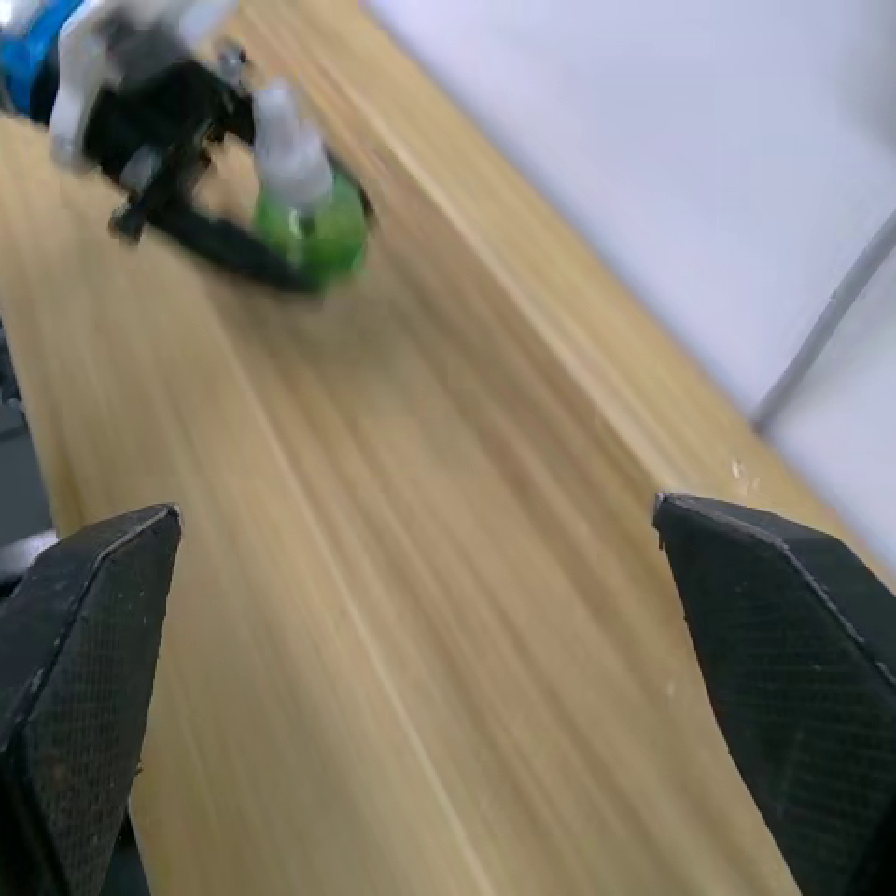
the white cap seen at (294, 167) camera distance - 301 millimetres
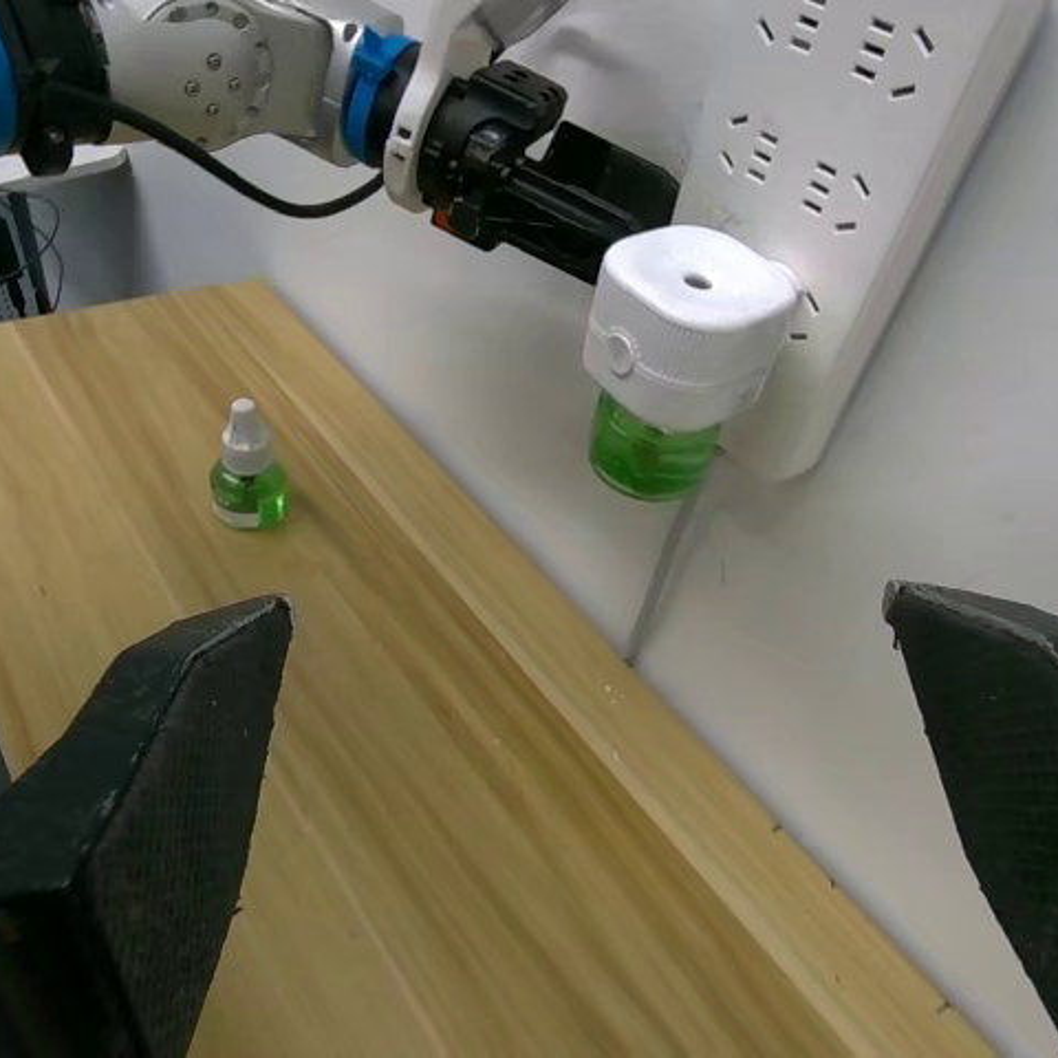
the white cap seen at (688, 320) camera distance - 253 millimetres
